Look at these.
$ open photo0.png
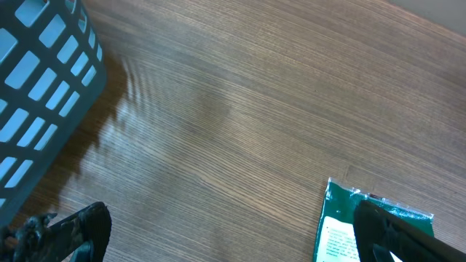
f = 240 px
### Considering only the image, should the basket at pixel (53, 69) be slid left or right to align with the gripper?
right

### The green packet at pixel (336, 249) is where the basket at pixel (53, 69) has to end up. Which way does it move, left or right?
right

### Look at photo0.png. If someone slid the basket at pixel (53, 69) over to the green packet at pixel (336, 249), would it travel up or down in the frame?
down

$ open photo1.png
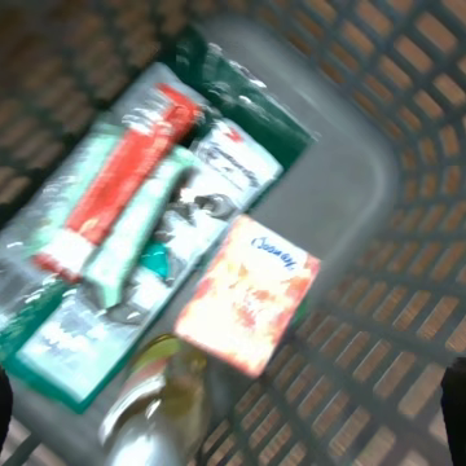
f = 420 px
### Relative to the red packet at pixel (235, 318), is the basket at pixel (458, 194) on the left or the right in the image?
right

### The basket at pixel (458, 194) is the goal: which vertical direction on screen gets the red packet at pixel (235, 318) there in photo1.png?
up

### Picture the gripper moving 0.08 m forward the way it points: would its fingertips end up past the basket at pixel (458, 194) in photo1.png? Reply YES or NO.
NO

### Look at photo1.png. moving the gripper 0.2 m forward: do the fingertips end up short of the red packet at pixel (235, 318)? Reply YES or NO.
NO

